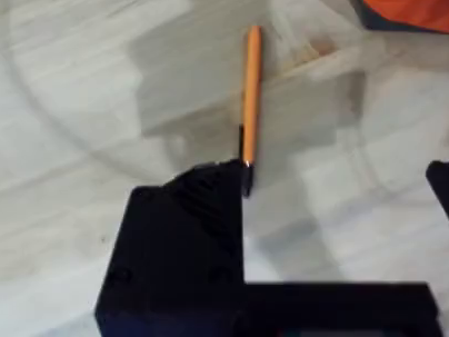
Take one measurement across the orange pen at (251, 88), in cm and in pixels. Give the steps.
Physical span ~ 14.6 cm
Edges: (245, 196), (255, 26)
Span in pixels = sqrt((255 - 245)**2 + (196 - 26)**2) = 170 px
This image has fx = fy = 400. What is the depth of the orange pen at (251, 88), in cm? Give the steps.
Distance = focal length * physical span / span in pixels = 400 * 14.6 / 170 = 34.4 cm
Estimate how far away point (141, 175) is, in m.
0.347
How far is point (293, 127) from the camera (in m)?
0.357
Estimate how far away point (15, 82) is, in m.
0.309
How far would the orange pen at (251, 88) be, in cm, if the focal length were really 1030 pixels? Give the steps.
Distance = focal length * physical span / span in pixels = 1030 * 14.6 / 170 = 88.5 cm
